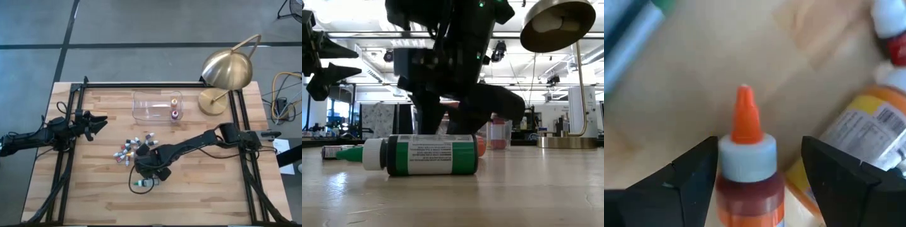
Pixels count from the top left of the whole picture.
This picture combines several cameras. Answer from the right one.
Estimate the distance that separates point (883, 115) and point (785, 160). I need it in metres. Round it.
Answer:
The distance is about 0.06 m.
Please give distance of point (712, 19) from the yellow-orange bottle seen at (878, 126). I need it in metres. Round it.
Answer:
I get 0.10 m.
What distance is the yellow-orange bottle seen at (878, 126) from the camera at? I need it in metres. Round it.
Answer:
Roughly 0.11 m from the viewpoint.
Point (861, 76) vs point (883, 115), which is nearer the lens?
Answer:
The nearer one is point (883, 115).
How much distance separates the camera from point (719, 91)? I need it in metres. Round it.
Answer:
It's 0.10 m away.
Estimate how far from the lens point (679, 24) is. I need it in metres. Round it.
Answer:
It's roughly 0.09 m from the lens.
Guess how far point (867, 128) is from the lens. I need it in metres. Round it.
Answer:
About 0.11 m.
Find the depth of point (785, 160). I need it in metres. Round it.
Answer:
It's about 0.13 m away.
